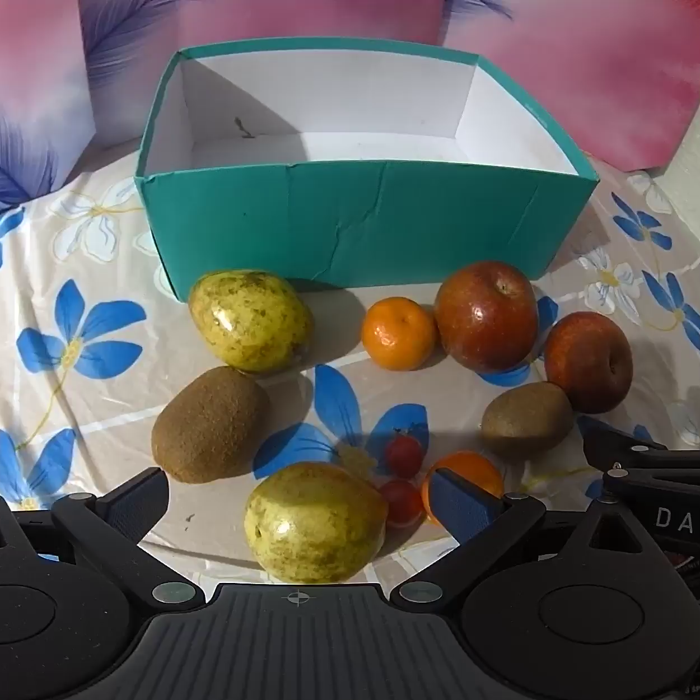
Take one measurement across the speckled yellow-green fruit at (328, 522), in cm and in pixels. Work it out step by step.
True size ≈ 6.2 cm
Edge pixels: (244, 522), (385, 522)
Size in the image = 385 − 244 = 141 px
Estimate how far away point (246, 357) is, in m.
0.214
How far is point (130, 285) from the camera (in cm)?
28.3
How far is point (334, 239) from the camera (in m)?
0.230
